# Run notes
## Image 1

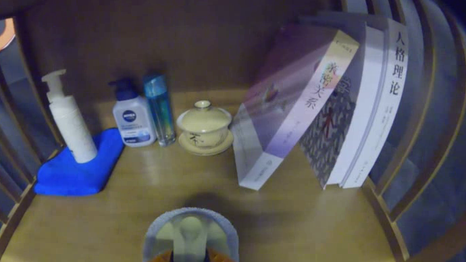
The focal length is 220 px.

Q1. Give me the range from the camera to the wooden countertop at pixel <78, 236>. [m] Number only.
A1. 0.18

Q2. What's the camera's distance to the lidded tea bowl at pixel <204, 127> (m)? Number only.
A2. 0.30

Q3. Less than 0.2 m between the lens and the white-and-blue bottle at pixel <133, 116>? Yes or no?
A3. no

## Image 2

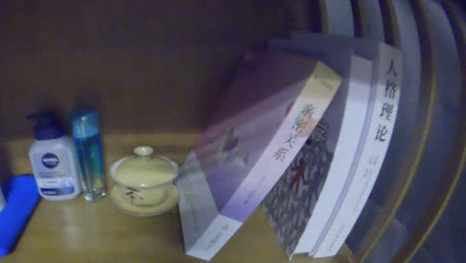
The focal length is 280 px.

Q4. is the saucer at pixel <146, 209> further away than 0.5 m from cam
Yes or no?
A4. no

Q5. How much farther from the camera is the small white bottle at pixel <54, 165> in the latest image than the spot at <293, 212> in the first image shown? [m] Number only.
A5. 0.06

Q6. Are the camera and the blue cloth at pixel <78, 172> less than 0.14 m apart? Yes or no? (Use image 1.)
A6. no

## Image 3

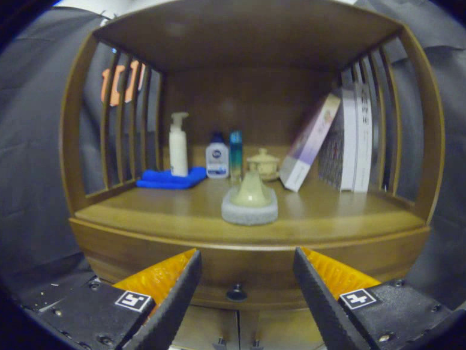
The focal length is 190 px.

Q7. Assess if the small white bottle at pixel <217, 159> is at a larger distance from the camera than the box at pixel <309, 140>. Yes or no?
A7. yes

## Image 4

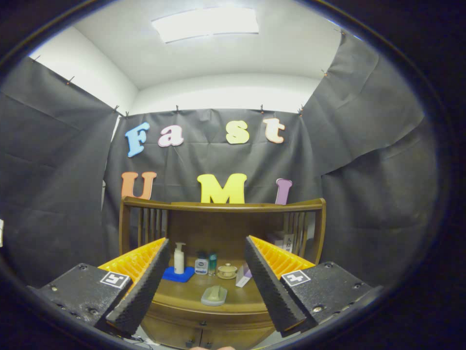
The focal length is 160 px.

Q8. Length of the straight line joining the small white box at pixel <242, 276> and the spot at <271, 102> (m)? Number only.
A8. 1.88

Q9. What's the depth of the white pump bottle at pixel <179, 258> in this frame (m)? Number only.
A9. 0.55

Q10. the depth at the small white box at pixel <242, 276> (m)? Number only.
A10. 0.49

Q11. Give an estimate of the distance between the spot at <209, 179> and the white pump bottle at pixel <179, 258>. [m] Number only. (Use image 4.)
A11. 0.67

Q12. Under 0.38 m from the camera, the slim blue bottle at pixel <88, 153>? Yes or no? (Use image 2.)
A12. yes

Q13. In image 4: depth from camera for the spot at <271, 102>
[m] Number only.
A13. 1.63

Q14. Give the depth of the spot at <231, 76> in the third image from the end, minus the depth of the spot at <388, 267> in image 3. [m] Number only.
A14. 0.20

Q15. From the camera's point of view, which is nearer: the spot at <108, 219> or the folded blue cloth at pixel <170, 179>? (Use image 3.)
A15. spot at <108, 219>

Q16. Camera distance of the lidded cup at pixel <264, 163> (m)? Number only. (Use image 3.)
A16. 0.44

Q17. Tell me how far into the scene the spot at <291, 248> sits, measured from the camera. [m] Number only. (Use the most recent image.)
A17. 0.46

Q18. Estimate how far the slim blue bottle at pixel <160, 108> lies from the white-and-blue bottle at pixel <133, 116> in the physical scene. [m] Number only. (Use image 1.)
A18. 0.05

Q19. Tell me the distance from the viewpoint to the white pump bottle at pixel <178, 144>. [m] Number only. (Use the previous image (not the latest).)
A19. 0.48

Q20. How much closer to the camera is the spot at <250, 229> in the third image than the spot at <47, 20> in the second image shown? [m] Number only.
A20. 0.05

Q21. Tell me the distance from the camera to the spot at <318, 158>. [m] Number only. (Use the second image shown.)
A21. 0.26

